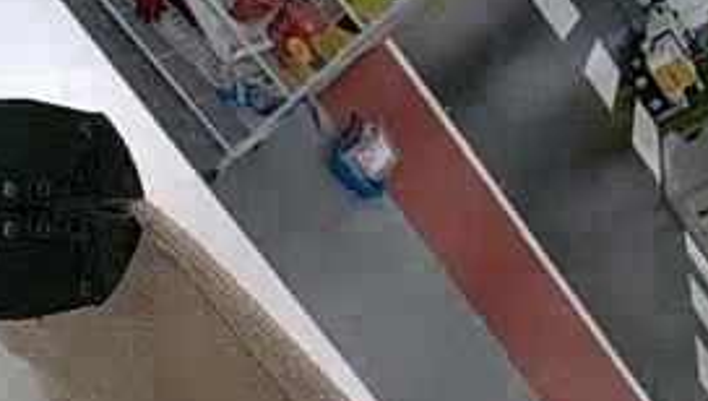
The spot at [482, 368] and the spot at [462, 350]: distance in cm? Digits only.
12

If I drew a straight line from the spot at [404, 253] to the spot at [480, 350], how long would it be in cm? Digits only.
49

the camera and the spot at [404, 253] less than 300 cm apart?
Yes

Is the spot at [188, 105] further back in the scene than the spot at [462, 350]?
No

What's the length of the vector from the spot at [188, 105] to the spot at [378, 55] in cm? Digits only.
135

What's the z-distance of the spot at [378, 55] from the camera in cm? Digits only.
282

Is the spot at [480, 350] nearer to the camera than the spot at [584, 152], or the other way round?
spot at [480, 350]

